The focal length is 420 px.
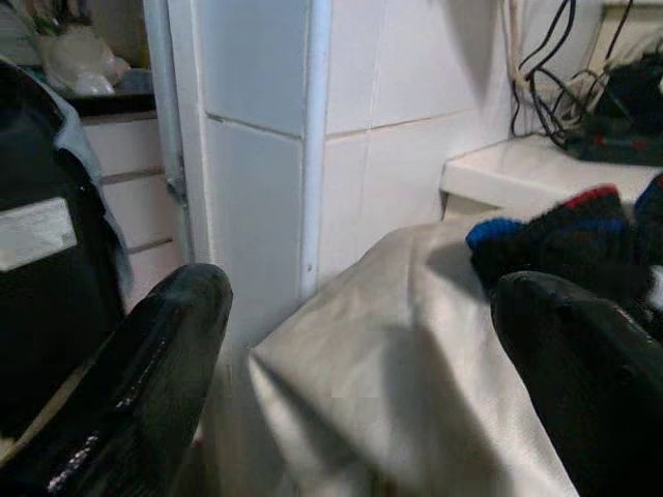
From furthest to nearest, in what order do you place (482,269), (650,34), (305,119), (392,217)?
(650,34) > (392,217) > (305,119) > (482,269)

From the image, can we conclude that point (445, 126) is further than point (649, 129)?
No

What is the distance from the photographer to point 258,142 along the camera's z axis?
32.9 cm

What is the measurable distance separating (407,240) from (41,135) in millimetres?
333

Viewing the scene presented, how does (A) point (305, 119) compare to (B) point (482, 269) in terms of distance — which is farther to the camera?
(A) point (305, 119)

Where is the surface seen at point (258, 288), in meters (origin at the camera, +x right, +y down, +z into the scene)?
(-0.066, 0.042, 0.395)

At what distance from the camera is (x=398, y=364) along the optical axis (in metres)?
0.14

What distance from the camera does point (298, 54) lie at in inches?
10.89

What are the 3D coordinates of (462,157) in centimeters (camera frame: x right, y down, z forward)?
(16.0, -10.3, 48.9)

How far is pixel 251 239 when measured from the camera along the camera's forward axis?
1.238 feet

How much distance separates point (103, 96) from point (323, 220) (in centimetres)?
87.1

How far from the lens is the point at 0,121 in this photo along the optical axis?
0.34m

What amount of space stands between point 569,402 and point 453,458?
0.05 m

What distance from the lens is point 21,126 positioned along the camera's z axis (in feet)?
1.13

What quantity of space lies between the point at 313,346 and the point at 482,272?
0.242ft

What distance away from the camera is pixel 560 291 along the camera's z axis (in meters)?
0.08

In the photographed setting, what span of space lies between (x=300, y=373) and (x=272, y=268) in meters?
0.21

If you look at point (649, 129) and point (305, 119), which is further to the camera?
point (649, 129)

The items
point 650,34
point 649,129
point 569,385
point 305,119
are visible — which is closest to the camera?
point 569,385

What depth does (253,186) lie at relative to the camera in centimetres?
35.1

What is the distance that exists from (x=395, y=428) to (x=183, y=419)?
7.6cm

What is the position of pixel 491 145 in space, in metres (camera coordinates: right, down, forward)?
(0.217, -0.131, 0.544)

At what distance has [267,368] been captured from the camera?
185 mm
